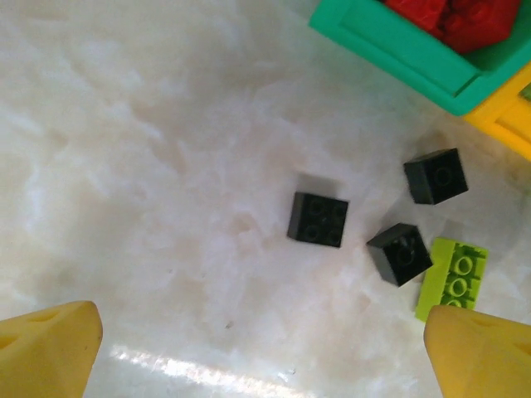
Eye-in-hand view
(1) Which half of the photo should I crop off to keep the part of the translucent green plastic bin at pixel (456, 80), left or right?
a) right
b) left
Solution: b) left
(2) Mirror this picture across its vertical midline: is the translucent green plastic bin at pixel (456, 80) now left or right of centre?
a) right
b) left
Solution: b) left
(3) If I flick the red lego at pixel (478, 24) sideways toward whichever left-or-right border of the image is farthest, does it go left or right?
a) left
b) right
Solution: a) left
